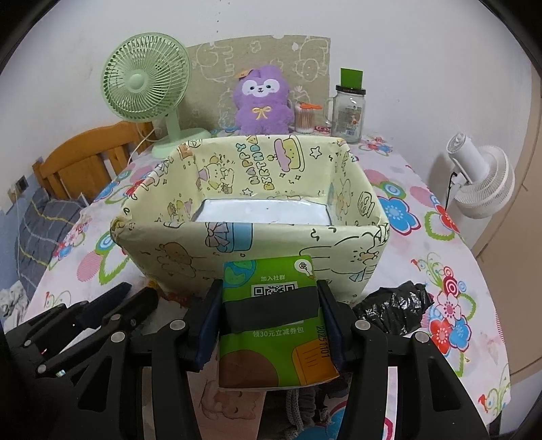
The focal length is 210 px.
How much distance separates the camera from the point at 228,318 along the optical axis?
9.0cm

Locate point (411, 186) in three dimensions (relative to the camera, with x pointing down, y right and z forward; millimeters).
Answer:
(-82, 258, 308)

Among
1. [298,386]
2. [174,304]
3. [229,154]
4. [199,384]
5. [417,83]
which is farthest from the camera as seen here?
[417,83]

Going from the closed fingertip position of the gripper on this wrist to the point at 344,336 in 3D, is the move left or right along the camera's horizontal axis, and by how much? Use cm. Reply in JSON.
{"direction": "right", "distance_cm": 2.7}

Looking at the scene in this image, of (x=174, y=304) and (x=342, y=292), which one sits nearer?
(x=342, y=292)

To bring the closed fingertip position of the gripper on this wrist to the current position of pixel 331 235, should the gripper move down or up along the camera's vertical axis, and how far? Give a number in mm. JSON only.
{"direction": "up", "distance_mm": 35}

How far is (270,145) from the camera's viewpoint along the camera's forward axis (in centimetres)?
21.8

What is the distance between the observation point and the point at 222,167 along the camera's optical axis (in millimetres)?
240

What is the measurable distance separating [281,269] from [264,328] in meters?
0.034

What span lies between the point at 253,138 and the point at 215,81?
42.3 centimetres

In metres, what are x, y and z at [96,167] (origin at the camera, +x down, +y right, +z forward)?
(-0.266, -0.711, 0.608)

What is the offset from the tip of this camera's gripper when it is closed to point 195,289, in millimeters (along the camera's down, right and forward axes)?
(13, -64, 37)

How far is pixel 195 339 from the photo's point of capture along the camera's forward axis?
6.7 centimetres

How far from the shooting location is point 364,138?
47.2cm

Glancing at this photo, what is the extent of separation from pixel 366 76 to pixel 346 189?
0.508m

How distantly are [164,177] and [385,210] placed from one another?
28.3 cm

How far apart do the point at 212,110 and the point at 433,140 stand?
2.436 feet

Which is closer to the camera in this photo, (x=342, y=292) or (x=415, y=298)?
(x=415, y=298)

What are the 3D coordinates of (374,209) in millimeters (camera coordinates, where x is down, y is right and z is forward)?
(-15, 67, 122)

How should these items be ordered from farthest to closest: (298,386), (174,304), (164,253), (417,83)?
(417,83)
(174,304)
(164,253)
(298,386)

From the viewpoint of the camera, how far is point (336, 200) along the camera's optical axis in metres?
0.207

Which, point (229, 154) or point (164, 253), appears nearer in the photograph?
point (164, 253)

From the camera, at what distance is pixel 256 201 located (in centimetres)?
26.5

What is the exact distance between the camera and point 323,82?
0.451 metres

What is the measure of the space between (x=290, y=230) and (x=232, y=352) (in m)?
0.066

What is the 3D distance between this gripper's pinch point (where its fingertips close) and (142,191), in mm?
136

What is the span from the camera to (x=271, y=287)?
3.98 inches
